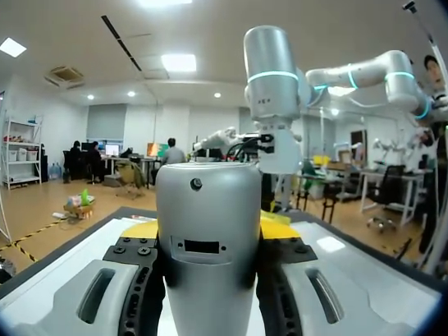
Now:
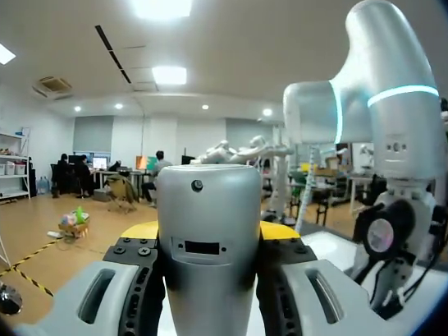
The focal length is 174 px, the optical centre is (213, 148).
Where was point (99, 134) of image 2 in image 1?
[113, 122]
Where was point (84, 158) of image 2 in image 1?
[96, 144]
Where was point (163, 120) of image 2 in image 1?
[176, 108]
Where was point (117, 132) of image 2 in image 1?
[130, 120]
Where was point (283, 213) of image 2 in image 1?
[289, 204]
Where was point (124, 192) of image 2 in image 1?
[132, 178]
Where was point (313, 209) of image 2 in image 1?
[320, 202]
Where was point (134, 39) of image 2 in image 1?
[140, 28]
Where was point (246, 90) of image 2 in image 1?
hidden
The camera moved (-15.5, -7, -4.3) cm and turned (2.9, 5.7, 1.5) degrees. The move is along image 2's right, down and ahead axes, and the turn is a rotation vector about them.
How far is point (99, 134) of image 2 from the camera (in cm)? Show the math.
Same point in image 1: (113, 122)
Lens distortion: too large to triangulate
Depth by eye ≈ 437.5 cm
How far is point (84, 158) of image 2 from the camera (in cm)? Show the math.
Same point in image 1: (96, 144)
Lens distortion: too large to triangulate
Depth by eye ≈ 384.3 cm
